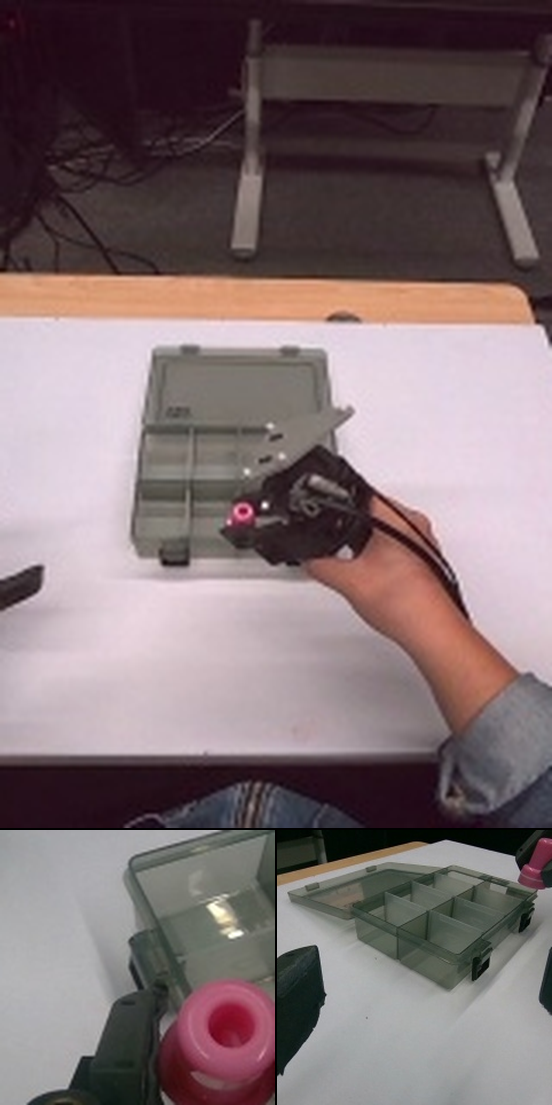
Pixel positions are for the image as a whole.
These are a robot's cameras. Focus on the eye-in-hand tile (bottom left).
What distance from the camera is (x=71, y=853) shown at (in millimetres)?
249

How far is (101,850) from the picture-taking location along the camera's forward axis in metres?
0.25

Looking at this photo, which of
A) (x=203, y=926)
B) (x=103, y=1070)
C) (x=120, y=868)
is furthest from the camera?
(x=120, y=868)

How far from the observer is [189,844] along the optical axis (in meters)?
0.20

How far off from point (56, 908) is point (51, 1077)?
3.22 inches

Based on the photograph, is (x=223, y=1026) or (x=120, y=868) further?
(x=120, y=868)

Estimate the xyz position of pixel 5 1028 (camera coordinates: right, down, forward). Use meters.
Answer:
(-0.054, 0.026, 0.204)

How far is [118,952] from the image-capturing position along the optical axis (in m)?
0.22

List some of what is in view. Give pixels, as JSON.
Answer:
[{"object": "pink plastic spool", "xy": [220, 1053]}]

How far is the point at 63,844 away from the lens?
0.25 meters

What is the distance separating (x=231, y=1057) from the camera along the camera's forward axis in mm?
70

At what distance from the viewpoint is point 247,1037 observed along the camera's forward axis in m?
0.07

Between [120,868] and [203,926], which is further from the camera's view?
[120,868]

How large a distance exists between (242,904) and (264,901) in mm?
11

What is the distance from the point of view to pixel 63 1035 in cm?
20.1

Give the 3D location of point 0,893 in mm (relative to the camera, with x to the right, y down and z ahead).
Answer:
(-64, -35, 239)

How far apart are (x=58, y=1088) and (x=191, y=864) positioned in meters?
0.11

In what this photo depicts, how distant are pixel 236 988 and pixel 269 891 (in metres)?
0.16
